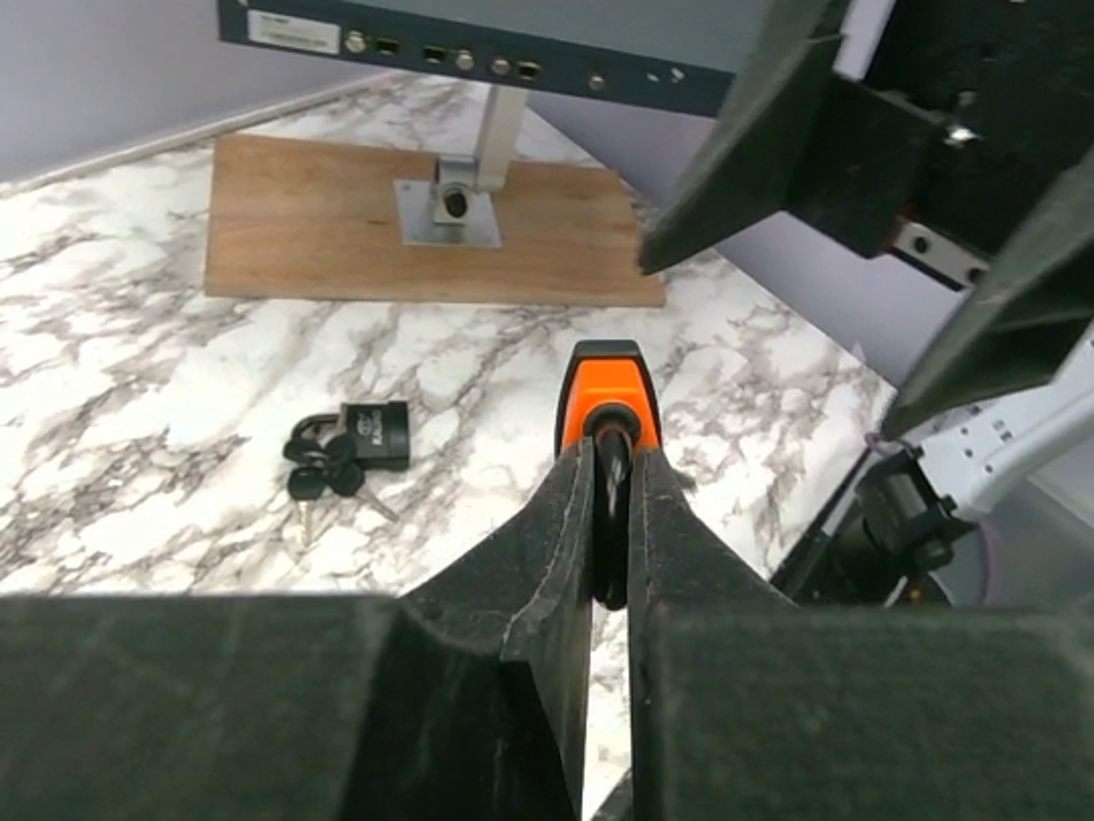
Prompt: How far does the camera sit from the wooden board @ x=304, y=209?
Response: 76.7 cm

Prompt: Can I get the width of the black padlock @ x=375, y=425?
Response: 4.2 cm

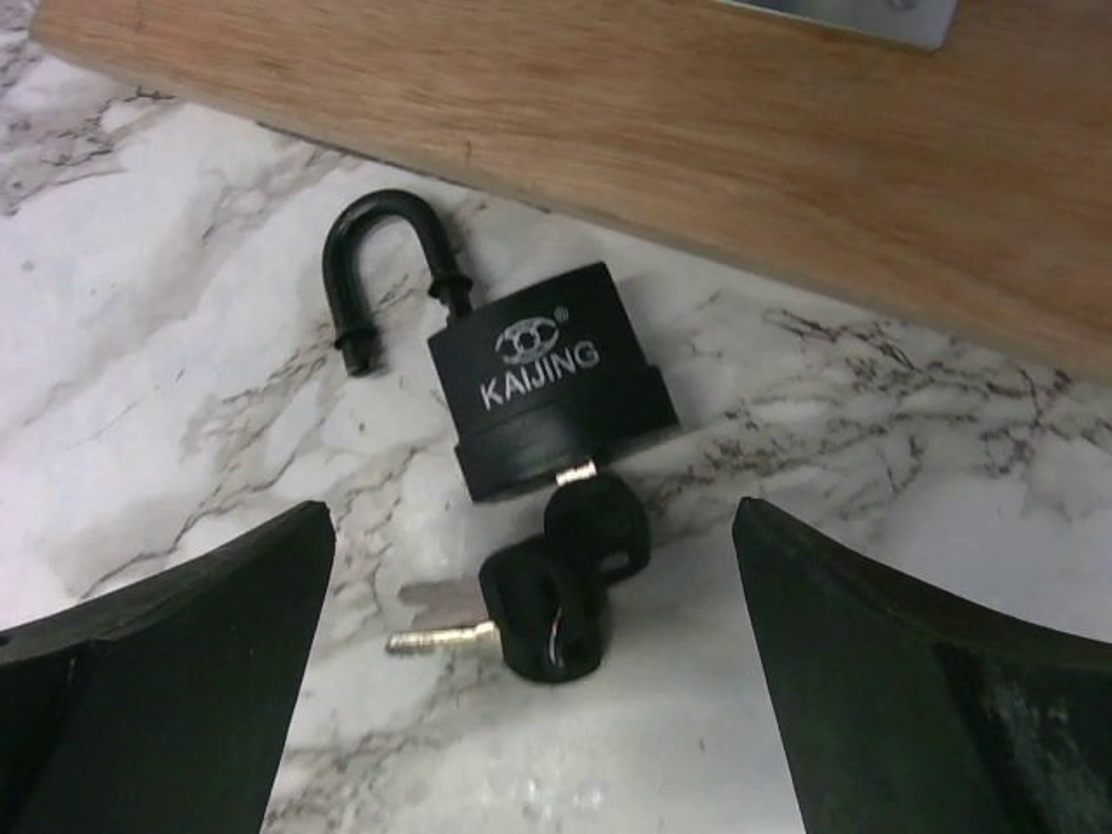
Prompt: How far does the camera sit from the small key @ x=596, y=516?
Response: 17.0 cm

Prompt: Can I get the width of the small key @ x=596, y=516?
Response: 2.0 cm

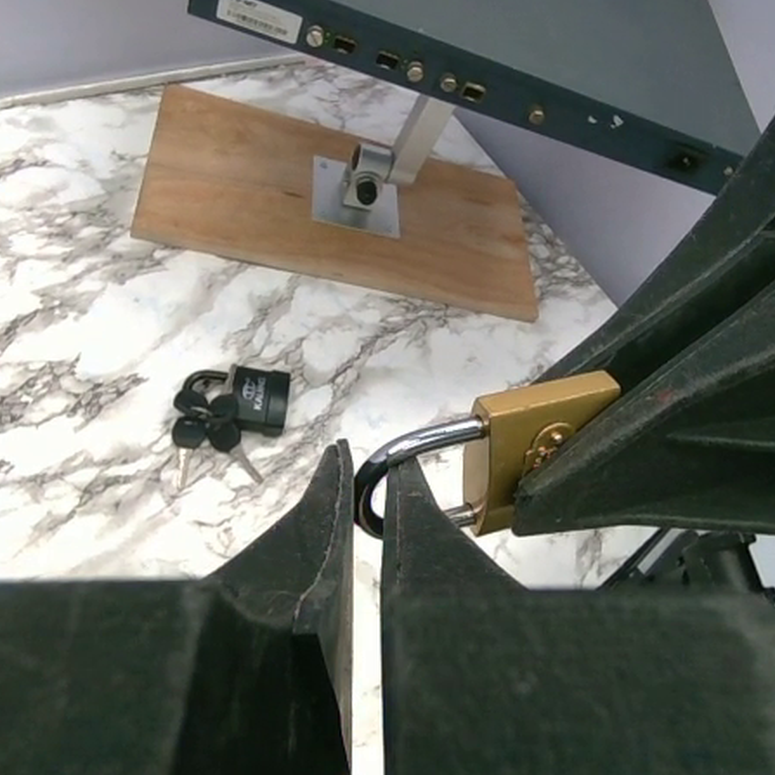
Prompt: How far does the camera sit from the small key @ x=189, y=432?
Response: 55.8 cm

